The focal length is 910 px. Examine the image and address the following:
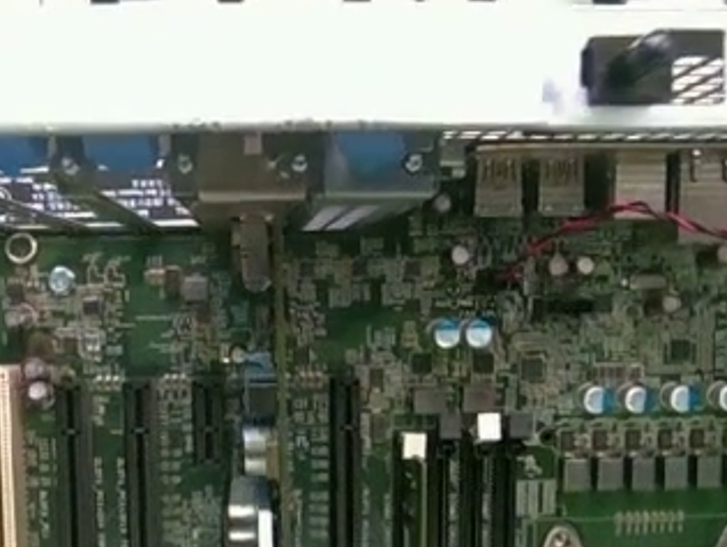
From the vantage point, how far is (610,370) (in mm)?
284

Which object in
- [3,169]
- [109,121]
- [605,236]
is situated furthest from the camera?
[605,236]

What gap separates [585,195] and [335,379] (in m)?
0.089

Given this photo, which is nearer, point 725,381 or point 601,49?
point 601,49

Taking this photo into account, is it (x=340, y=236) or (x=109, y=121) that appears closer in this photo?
(x=109, y=121)

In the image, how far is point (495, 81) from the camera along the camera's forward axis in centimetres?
12.8

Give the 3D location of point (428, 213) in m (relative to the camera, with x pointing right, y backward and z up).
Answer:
(0.019, -0.277, 0.017)

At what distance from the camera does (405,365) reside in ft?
0.908

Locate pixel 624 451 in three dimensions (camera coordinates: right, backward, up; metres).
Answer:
(0.080, -0.284, -0.055)

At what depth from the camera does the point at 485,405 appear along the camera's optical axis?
0.275 meters

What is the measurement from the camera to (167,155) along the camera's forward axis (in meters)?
0.162

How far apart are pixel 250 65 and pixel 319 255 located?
6.01 inches

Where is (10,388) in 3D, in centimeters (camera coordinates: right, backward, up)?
(-10.1, -25.0, -3.3)

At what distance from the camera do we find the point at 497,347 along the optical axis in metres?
0.280

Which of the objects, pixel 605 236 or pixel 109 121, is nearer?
pixel 109 121

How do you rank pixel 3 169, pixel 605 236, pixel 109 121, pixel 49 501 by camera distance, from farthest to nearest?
1. pixel 605 236
2. pixel 49 501
3. pixel 3 169
4. pixel 109 121

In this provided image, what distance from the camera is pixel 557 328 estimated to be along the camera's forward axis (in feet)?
0.927

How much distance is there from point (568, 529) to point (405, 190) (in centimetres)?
15.8

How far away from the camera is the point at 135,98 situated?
0.122 meters

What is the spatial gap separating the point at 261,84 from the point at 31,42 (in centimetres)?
3.1

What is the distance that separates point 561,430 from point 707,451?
0.046m

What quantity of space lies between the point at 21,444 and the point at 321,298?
0.328 ft

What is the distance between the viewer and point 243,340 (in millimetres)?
272
